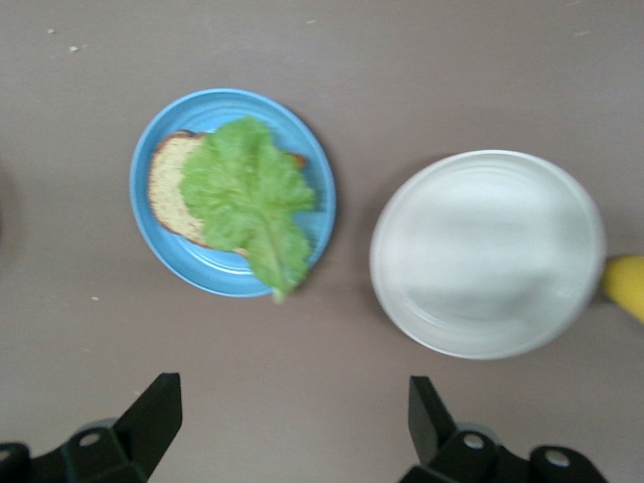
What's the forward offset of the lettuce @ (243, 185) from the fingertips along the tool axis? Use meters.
0.202 m
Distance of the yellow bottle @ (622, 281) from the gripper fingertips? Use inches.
12.5 in
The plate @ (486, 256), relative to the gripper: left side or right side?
right
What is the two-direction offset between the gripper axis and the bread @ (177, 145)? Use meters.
left by 0.123 m and up by 0.127 m
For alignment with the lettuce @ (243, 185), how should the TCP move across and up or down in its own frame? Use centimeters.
left by 6.1 cm and up by 8.9 cm
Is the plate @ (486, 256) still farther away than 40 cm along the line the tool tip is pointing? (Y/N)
N
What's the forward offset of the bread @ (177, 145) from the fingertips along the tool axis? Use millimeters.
213 mm
